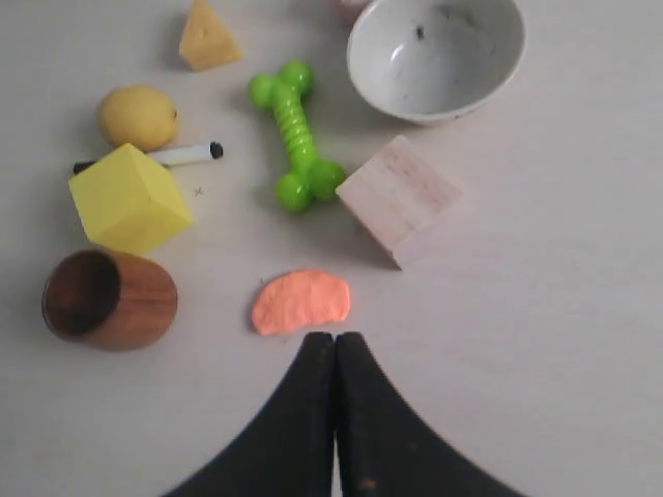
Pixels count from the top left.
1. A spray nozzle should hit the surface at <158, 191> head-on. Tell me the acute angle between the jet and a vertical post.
88°.
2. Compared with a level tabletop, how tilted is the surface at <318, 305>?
6°.
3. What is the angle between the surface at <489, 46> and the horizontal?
57°.
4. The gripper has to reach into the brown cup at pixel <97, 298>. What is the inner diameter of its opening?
64 millimeters.
